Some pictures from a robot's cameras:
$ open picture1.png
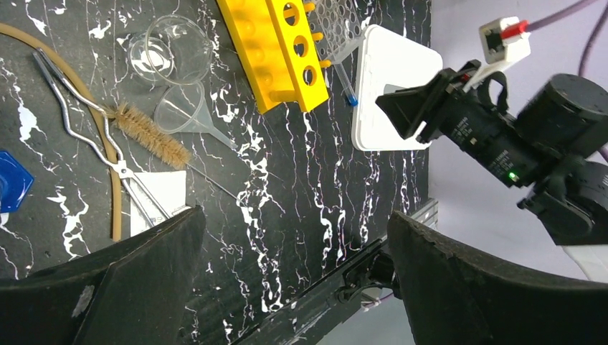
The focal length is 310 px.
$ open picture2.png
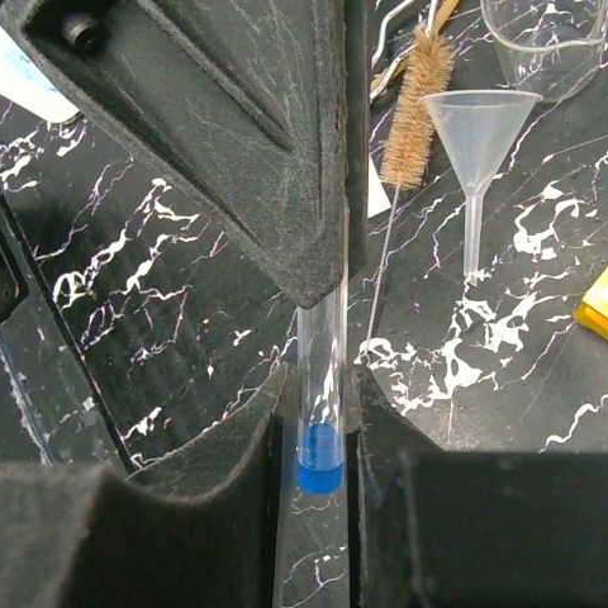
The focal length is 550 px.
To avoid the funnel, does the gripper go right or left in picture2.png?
left

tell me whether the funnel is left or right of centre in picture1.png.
left

